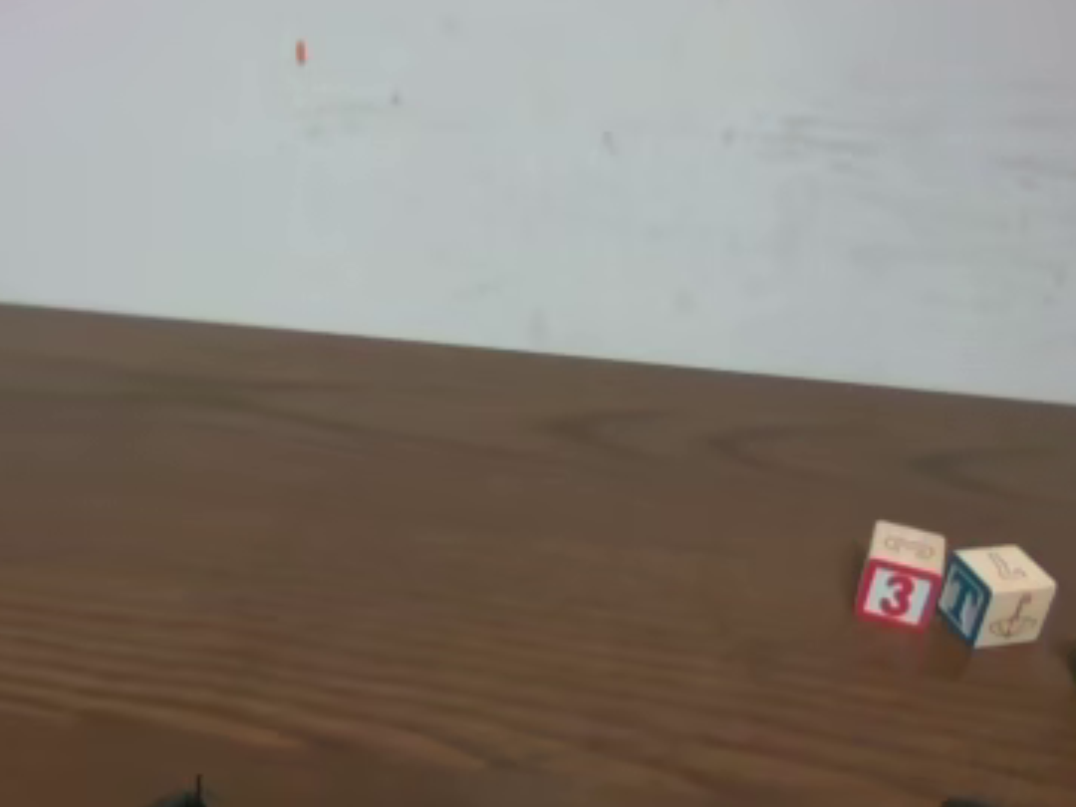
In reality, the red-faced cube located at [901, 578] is 0.028 m wide.
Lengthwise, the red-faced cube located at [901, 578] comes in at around 0.040 m.
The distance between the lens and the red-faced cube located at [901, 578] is 0.390 m.
